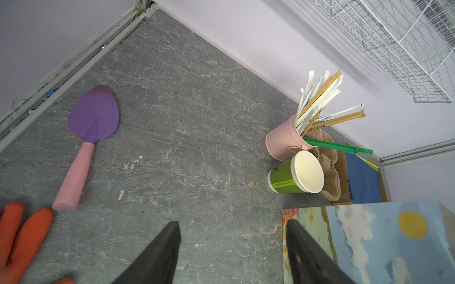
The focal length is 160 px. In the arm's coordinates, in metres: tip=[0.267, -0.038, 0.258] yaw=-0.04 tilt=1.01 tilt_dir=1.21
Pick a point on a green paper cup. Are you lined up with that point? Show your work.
Green paper cup: at (293, 177)
Where the gripper would land if lowered vertically: (166, 229)
Offset right in the image ≈ 0.225 m
Offset up in the image ≈ 0.092 m
Image right, in the arm's axes = (cos(yaw), sin(yaw)) = (cos(-0.04), sin(-0.04)) = (0.999, -0.040)
Image up, in the arm's axes = (-sin(yaw), cos(yaw)) = (0.040, 0.999)
Move = offset right × image right + offset up × image up = 0.225 × (0.999, -0.040) + 0.092 × (0.040, 0.999) = (0.228, 0.083) m
New position = tip + move = (0.267, -0.038) + (0.228, 0.083) = (0.495, 0.045) m
Distance to move = √(0.228² + 0.083²) = 0.243 m
Lined up (within 0.02 m)? 0.243 ≥ 0.02, so no
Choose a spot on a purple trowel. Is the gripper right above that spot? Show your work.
Purple trowel: at (90, 123)
Where the gripper would land if lowered vertically: (166, 229)
Offset right in the image ≈ -0.161 m
Offset up in the image ≈ 0.162 m
Image right, in the arm's axes = (cos(yaw), sin(yaw)) = (cos(-0.04), sin(-0.04)) = (0.999, -0.040)
Image up, in the arm's axes = (-sin(yaw), cos(yaw)) = (0.040, 0.999)
Move = offset right × image right + offset up × image up = -0.161 × (0.999, -0.040) + 0.162 × (0.040, 0.999) = (-0.154, 0.168) m
New position = tip + move = (0.267, -0.038) + (-0.154, 0.168) = (0.113, 0.130) m
Distance to move = √((-0.154)² + 0.168²) = 0.228 m
Lined up (within 0.02 m)? 0.228 ≥ 0.02, so no
